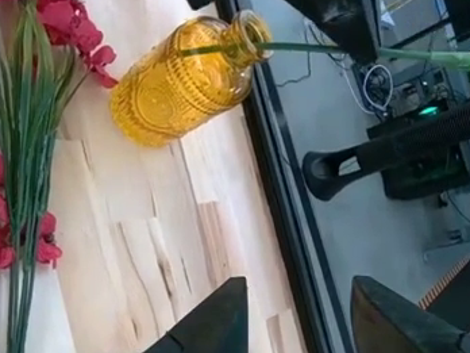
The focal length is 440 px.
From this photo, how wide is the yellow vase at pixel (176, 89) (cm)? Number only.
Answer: 5.9
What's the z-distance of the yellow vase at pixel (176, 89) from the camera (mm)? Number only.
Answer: 299
